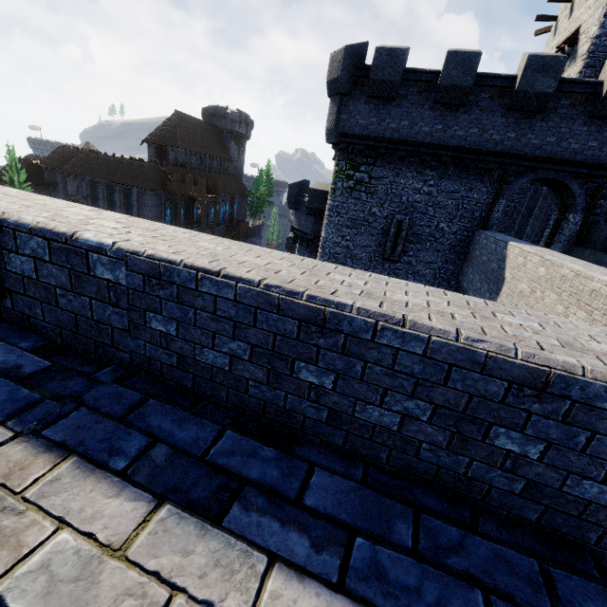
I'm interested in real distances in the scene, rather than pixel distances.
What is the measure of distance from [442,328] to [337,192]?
16232 mm

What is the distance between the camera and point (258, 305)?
6.14ft

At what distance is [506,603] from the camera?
138cm

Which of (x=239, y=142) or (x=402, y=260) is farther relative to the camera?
(x=239, y=142)

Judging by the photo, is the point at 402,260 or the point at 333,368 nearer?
the point at 333,368

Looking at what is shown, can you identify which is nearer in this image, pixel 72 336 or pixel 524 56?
pixel 72 336

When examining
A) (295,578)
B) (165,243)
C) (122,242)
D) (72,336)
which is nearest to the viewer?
(295,578)

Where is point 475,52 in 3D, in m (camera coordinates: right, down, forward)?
(6.98, -10.17, 12.30)

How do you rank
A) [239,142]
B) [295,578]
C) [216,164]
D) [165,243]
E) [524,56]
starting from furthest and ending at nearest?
1. [239,142]
2. [216,164]
3. [524,56]
4. [165,243]
5. [295,578]

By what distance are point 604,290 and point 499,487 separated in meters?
4.96

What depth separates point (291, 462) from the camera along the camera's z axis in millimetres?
1891

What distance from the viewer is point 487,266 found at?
11.1 metres

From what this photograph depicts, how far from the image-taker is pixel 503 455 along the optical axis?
5.42 ft

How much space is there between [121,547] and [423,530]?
1.49 metres

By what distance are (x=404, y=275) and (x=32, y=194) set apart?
1587 cm

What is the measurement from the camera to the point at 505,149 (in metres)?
13.3

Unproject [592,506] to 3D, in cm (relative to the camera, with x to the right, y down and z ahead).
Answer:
(150, 106, 158)

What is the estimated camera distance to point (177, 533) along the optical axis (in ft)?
4.67

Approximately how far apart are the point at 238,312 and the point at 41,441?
53.2 inches

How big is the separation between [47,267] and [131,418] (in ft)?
4.63

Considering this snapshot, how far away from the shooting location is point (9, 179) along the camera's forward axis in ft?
137

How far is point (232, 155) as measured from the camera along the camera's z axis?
6066 cm

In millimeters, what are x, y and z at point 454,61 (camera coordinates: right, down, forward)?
(6277, -10055, 12594)
